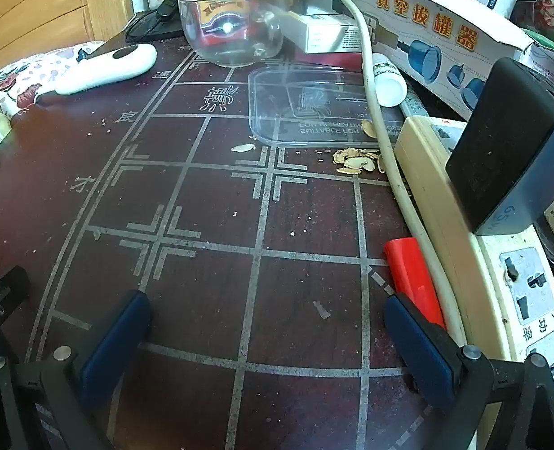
camera depth of the spot at pixel [459, 313]: 10.9 cm
the spot at pixel [238, 246] camera range: 14.0 cm
deeper of the spot at pixel [121, 234] and the spot at pixel [139, 302]: the spot at pixel [121, 234]
depth excess of the spot at pixel [250, 287] over the spot at pixel [271, 447]: 4.1 cm
the spot at pixel [139, 302] distance from the spot at pixel [121, 234]: 6.1 cm
depth of the spot at pixel [310, 383]: 10.4 cm
direct distance the spot at pixel [250, 287]–the spot at pixel [310, 383]: 5.3 cm
